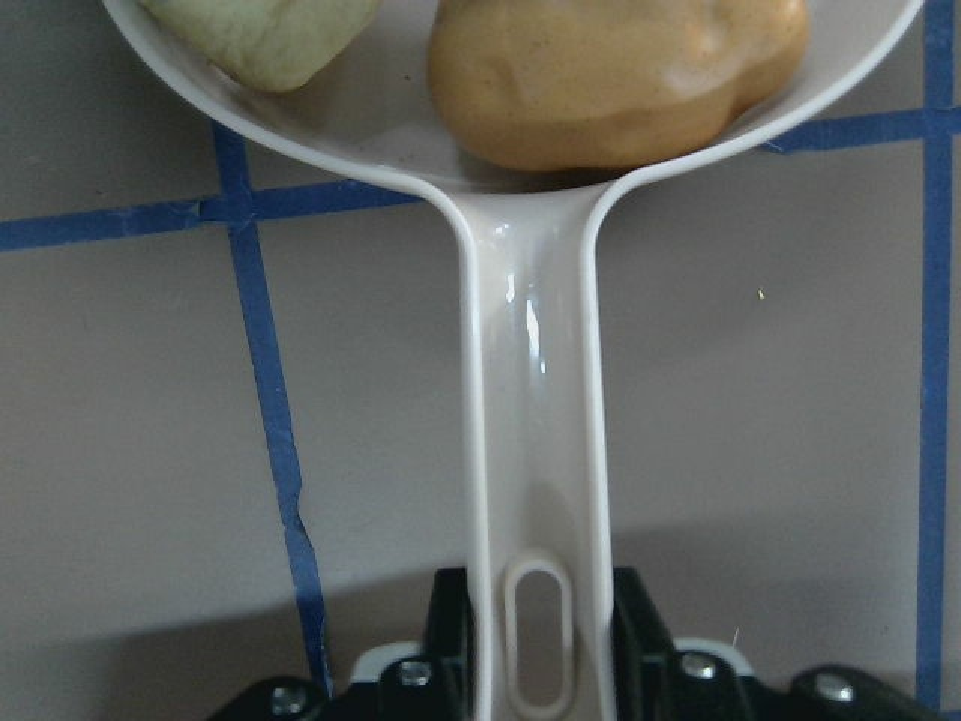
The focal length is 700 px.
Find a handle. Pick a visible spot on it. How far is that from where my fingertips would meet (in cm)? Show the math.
Where the fingertips would meet: at (534, 612), depth ≈ 16.0 cm
Handle: at (529, 286), depth ≈ 15.2 cm
Ahead = object depth - fingertip depth = 15.2 - 16.0 = -0.8 cm
Right of the fingertips ≈ -0.2 cm
Down from the fingertips ≈ -7.4 cm
Distance = sqrt(ahead^2 + right^2 + down^2) = sqrt((-0.8)^2 + (-0.2)^2 + (-7.4)^2) = 7.4 cm
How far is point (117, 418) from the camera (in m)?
0.245
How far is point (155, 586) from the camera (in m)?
0.257
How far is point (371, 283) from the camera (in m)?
0.237
